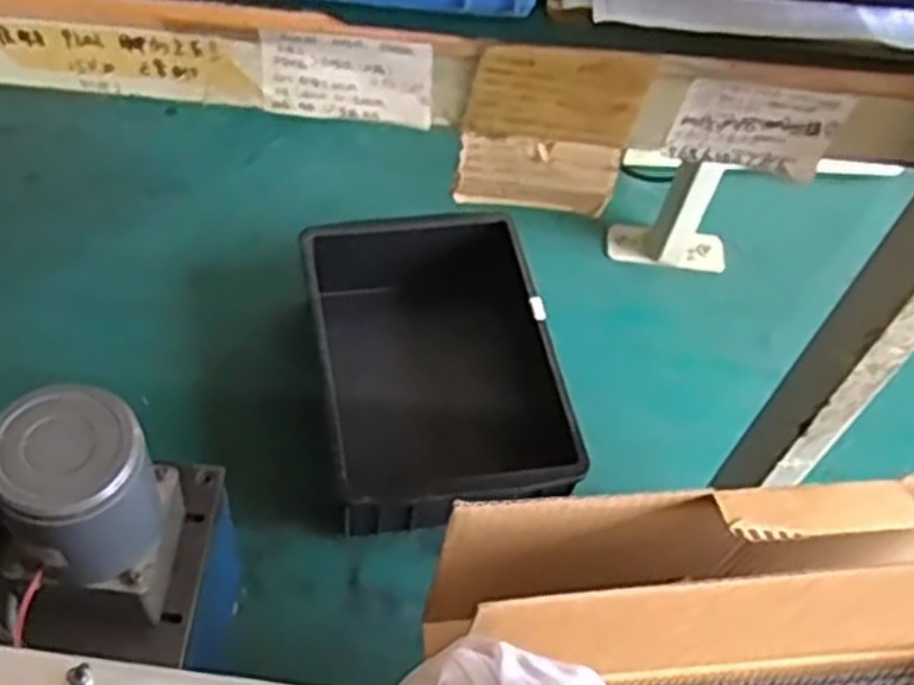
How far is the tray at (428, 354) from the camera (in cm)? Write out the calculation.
Edge pixels: (389, 219), (438, 526)
Physical size ≈ 27.0 cm
Apparent size = √((438 − 389)² + (526 − 219)²) = 311 px
Focal length ≈ 950 px
Distance = focal length × physical size / apparent size = 950 × 27.0 / 311 = 82.5 cm
